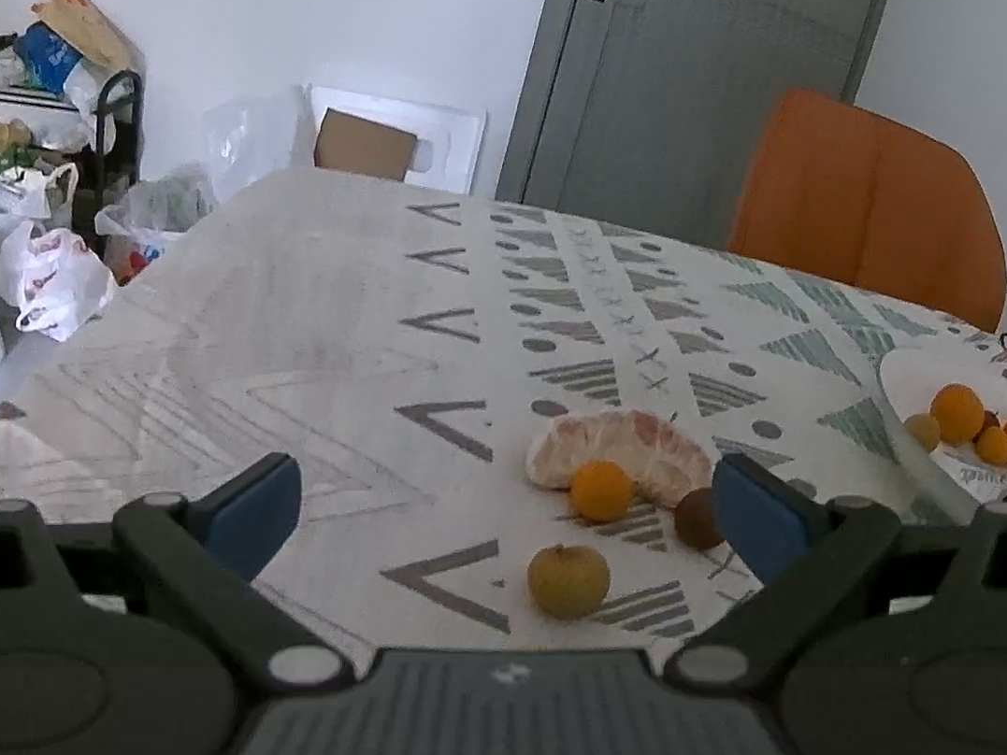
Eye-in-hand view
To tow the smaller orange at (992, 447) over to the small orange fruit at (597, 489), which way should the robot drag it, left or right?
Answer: Left.
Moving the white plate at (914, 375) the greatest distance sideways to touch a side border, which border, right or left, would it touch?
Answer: Left.
